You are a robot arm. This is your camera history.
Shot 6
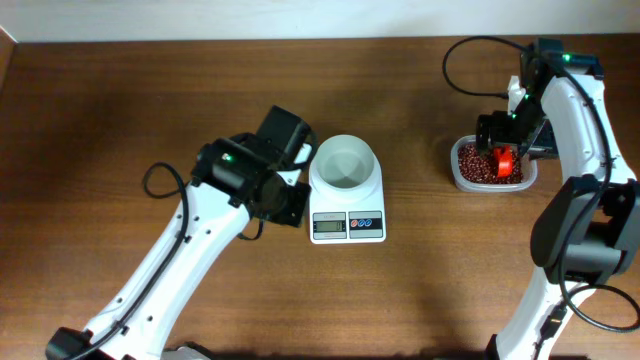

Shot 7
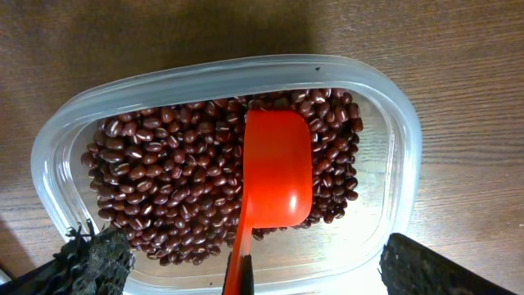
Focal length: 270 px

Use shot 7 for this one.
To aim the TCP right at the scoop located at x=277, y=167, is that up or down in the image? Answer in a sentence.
To face the scoop located at x=277, y=167 head-on, the arm should shift in its camera frame up.
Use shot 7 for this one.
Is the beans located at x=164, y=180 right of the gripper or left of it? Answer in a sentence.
The side of the gripper that the beans located at x=164, y=180 is on is the left.
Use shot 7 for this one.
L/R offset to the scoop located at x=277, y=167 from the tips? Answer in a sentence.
The sideways correction needed to align the end effector with the scoop located at x=277, y=167 is 0.007 m right.
